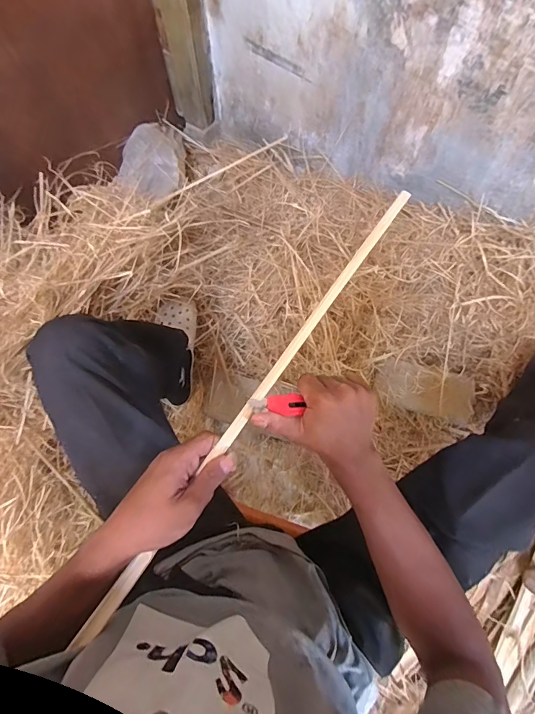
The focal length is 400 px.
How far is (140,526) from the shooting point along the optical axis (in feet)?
1.10

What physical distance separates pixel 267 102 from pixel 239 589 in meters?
1.06

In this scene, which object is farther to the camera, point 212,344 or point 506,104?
point 212,344

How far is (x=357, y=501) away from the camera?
1.397ft

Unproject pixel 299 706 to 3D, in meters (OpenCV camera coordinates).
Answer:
(0.026, 0.281, 0.324)

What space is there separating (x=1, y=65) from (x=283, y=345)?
0.76 m

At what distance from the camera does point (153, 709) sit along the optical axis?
0.27 m

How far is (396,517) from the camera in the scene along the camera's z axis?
1.357 ft

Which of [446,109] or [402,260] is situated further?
[402,260]

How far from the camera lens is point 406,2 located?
670 mm

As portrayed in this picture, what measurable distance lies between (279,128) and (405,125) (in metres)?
0.36

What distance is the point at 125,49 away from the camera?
0.92 meters

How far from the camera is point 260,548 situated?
524mm

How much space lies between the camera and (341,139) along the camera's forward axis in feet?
3.12

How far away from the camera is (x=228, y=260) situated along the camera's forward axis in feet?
3.26

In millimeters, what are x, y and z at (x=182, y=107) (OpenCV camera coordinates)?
(-235, -685, 1111)

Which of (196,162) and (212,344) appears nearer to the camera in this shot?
(212,344)

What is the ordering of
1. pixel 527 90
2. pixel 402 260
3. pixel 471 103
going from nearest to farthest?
pixel 527 90 < pixel 471 103 < pixel 402 260

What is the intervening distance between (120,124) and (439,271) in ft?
2.84

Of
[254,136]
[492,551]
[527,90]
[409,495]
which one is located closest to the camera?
[492,551]

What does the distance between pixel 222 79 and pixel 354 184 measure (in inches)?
17.39

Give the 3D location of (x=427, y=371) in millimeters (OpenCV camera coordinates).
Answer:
(348, 31, 880)

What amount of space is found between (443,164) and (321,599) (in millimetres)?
838
